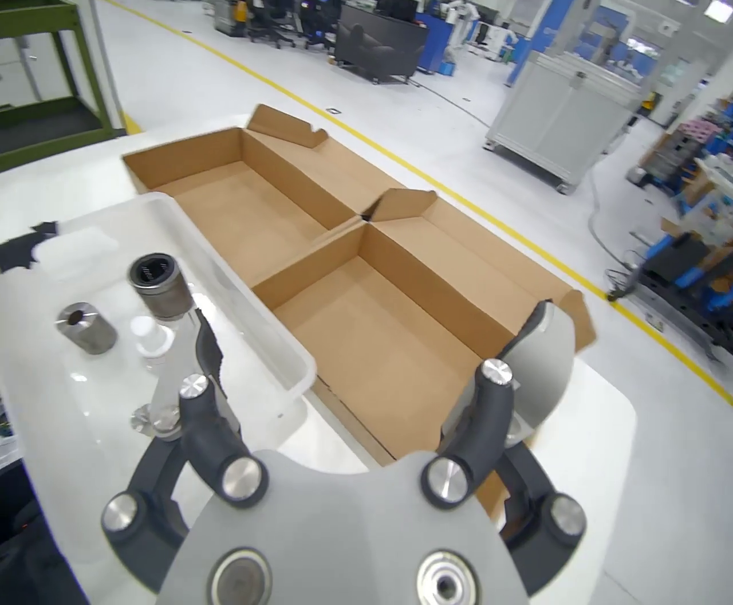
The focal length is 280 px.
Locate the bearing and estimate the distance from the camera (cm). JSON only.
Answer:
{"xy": [157, 284], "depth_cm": 28.5}

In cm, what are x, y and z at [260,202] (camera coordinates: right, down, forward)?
(-17.2, -15.7, 48.9)

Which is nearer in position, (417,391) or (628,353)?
(417,391)

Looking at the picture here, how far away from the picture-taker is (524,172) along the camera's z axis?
7.824 ft

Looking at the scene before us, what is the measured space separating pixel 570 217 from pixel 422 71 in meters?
3.589

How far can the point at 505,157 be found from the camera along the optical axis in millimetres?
2550

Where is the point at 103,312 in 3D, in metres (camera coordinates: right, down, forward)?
(-0.310, 0.028, 0.323)

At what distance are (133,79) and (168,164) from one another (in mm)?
2569

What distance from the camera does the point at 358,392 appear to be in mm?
326

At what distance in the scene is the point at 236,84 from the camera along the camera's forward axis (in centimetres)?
231.5

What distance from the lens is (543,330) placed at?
3.31 inches

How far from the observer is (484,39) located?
499.4 centimetres

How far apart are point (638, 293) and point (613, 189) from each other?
1.652 m

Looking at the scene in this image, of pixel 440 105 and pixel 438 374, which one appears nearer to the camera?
pixel 438 374

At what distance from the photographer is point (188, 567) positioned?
4.4cm

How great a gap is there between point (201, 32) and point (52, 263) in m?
4.442

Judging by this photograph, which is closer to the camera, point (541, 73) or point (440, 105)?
point (541, 73)

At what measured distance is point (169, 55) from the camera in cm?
244.8
